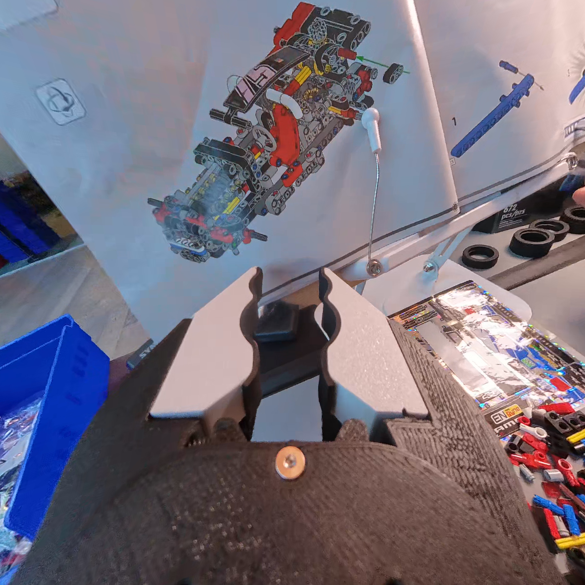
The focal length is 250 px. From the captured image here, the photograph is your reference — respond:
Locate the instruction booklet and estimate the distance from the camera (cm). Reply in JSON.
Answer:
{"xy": [175, 132], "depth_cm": 14.1}

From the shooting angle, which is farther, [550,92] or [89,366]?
[89,366]

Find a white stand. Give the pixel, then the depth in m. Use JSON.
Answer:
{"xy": [412, 241], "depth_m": 0.176}

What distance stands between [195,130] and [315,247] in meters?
0.099

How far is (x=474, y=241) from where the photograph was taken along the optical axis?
0.401 m

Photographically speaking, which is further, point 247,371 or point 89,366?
point 89,366

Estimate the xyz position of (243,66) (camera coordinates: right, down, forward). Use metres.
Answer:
(-0.027, -0.125, 0.137)

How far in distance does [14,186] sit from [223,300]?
191.05 inches

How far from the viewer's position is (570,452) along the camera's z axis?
0.647 feet

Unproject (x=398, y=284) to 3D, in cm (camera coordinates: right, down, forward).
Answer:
(15.7, -1.2, 36.7)

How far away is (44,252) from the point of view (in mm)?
3499

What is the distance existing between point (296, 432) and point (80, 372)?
30.0 cm

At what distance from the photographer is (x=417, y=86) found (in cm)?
14.6

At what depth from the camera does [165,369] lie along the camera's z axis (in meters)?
0.074

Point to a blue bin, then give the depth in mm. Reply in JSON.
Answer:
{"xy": [45, 397], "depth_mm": 255}

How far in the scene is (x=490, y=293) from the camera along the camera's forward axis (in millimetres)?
319

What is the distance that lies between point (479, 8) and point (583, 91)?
127 millimetres

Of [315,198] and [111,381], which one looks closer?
[315,198]

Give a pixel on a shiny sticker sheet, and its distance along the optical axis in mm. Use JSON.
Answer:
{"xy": [492, 343], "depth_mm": 272}

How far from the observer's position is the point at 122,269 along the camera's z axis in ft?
0.497

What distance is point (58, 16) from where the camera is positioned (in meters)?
0.117
